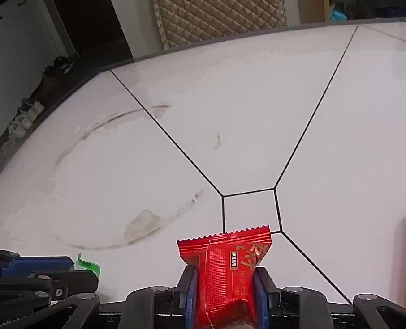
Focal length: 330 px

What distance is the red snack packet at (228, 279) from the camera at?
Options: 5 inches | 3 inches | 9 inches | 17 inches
5 inches

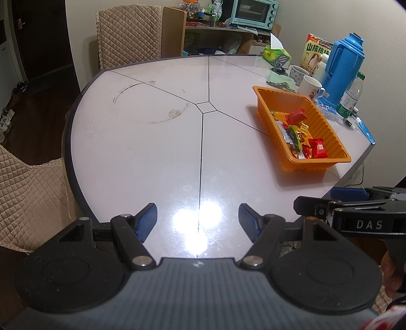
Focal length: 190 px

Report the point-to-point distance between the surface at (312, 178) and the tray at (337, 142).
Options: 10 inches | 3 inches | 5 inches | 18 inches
5 inches

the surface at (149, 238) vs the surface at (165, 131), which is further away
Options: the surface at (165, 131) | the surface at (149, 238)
the surface at (165, 131)

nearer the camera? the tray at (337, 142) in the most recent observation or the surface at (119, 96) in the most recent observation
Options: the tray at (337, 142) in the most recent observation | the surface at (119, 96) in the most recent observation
the tray at (337, 142) in the most recent observation

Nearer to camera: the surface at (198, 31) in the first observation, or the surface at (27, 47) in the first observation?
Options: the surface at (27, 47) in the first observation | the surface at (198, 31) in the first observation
the surface at (198, 31) in the first observation

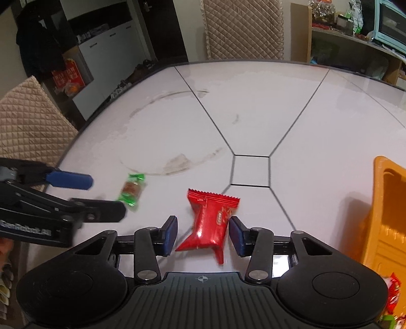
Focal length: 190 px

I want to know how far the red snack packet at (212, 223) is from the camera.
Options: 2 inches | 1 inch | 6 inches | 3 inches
6 inches

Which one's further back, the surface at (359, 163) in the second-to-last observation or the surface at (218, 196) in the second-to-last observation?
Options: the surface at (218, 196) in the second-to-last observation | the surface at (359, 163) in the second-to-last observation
the surface at (359, 163) in the second-to-last observation

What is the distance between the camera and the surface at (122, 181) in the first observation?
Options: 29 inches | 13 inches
13 inches

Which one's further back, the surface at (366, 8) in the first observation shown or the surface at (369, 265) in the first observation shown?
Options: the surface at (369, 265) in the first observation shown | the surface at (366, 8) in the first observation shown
the surface at (366, 8) in the first observation shown

